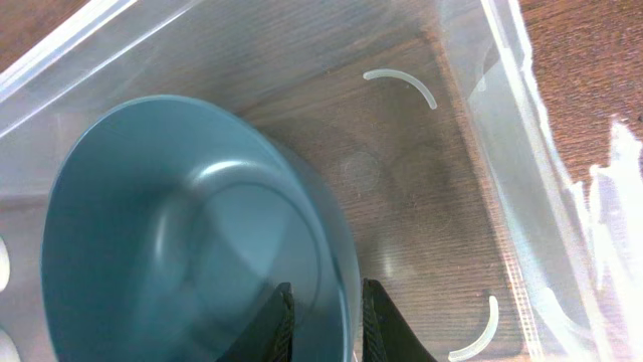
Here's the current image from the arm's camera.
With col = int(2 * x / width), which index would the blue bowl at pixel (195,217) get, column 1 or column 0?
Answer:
column 0
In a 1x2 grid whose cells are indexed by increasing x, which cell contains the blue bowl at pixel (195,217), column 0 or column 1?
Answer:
column 0
